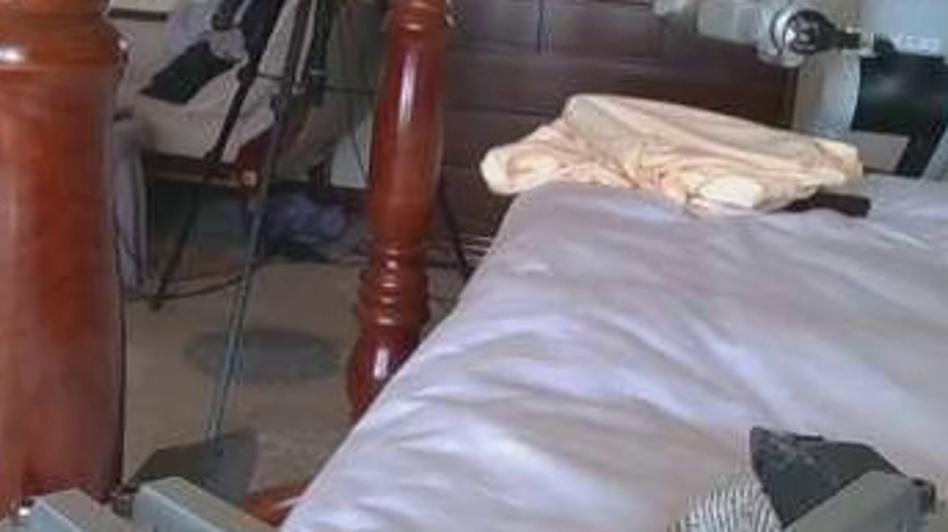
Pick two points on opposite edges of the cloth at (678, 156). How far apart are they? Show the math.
Real span ≈ 46.7 cm
Opposite edges: (518, 141), (861, 174)
Span in pixels = √((861 - 518)² + (174 - 141)²) = 345 px
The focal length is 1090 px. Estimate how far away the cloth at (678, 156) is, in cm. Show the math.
Depth = focal length · real span / span in pixels = 1090 · 46.7 / 345 = 147.5 cm
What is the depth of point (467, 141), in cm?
339.3
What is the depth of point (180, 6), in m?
3.859
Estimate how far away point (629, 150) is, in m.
1.445
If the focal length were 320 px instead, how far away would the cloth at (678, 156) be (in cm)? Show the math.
Depth = focal length · real span / span in pixels = 320 · 46.7 / 345 = 43.3 cm
